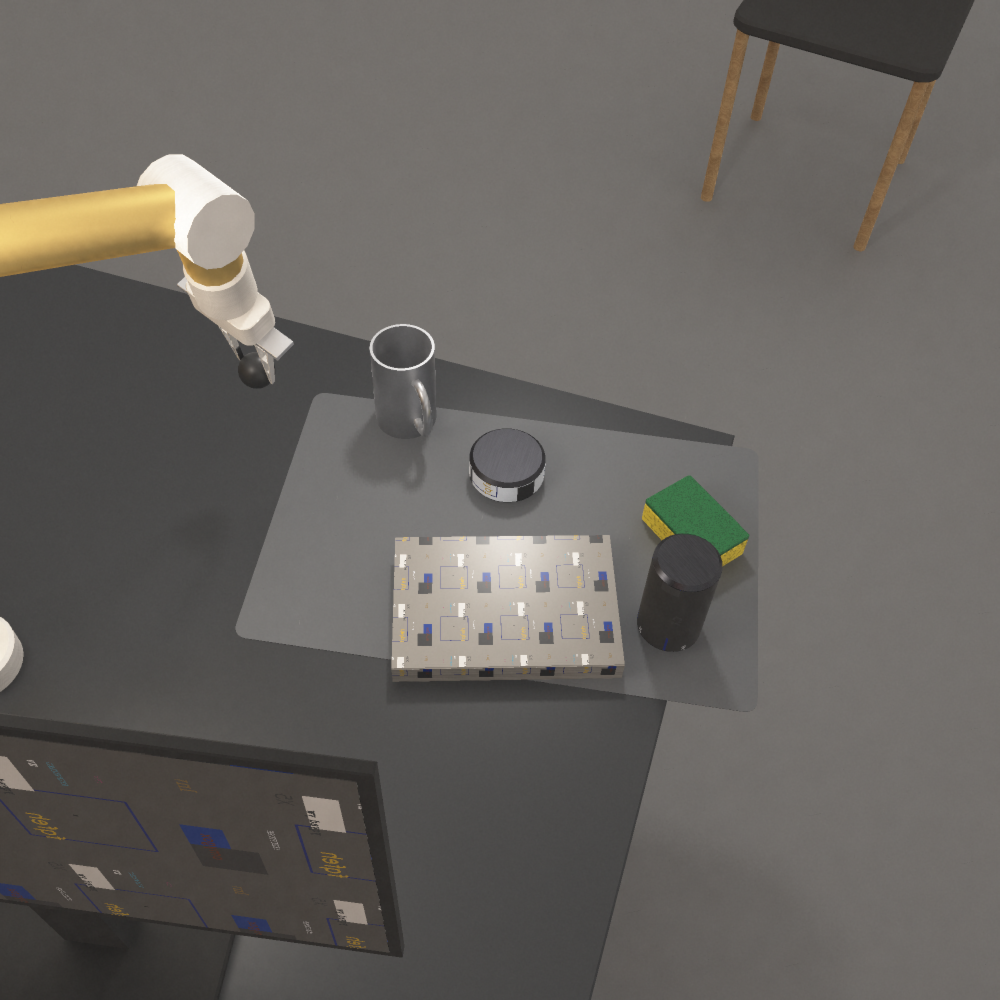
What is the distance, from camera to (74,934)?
882 millimetres

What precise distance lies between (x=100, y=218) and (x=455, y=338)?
1.527 m

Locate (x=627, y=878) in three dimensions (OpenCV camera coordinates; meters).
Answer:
(0.192, 0.571, 1.627)

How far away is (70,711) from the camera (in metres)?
1.036

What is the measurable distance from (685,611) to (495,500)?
270 mm

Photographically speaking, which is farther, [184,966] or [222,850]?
[184,966]

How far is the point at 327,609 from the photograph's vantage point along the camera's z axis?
1.112 metres

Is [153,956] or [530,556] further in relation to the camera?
[530,556]

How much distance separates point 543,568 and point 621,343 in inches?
50.31

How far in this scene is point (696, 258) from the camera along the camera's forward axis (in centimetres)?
248.5

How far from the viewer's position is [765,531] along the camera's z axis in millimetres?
2024

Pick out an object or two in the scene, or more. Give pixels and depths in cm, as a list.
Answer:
- can (507, 465): 118.9 cm
- mug (404, 386): 118.2 cm

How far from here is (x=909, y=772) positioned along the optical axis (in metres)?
1.743

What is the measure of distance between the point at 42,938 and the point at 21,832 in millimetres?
319

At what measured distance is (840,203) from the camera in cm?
262.3

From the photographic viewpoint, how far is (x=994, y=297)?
2.435 m

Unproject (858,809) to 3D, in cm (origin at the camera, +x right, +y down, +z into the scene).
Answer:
(56.6, 48.9, 170.3)

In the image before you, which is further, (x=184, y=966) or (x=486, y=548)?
(x=486, y=548)
